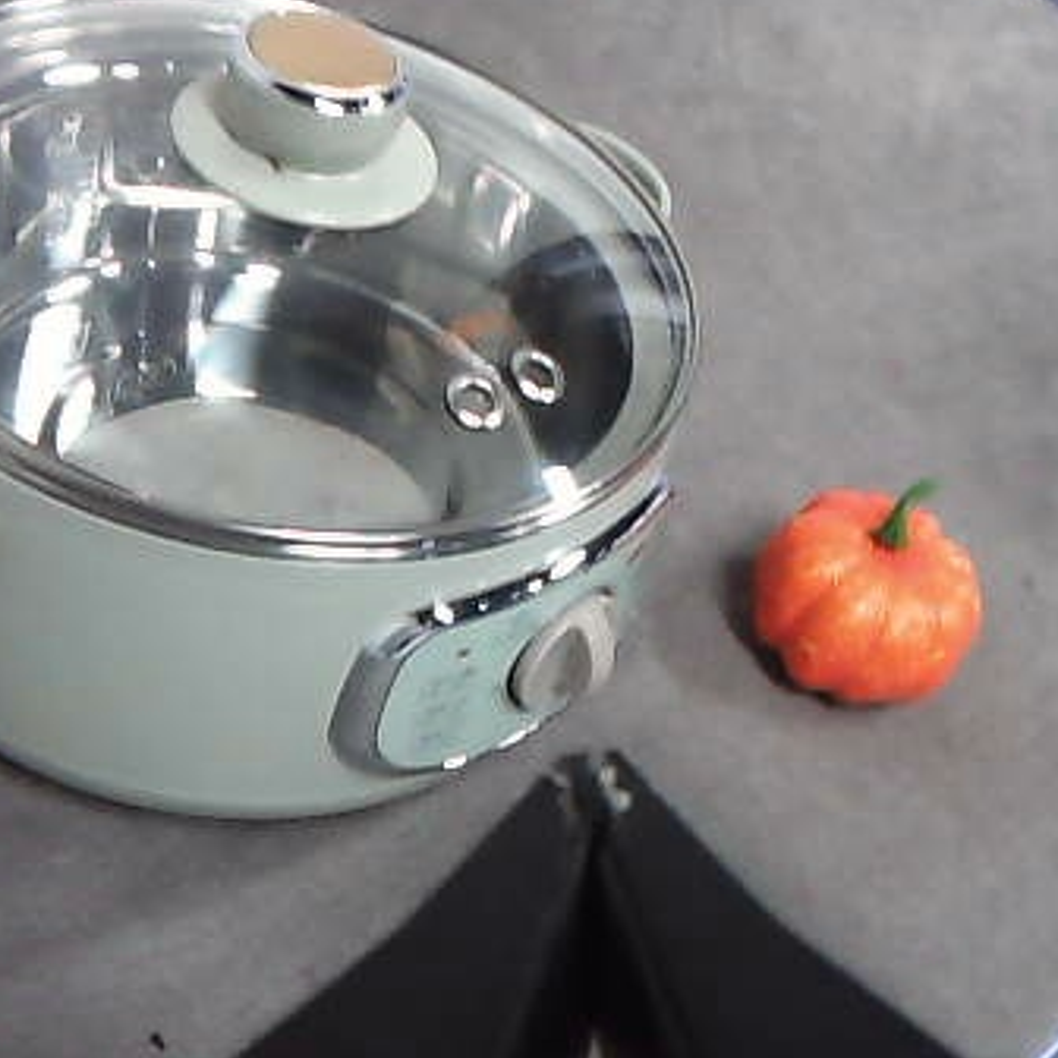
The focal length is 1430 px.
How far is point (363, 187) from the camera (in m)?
0.378
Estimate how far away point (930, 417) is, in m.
0.665
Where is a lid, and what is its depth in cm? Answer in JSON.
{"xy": [73, 272], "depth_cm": 45.0}
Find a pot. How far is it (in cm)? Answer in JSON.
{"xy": [240, 366], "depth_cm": 51.9}
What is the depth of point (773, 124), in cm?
81.2
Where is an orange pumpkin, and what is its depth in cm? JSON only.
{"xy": [870, 606], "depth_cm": 50.0}
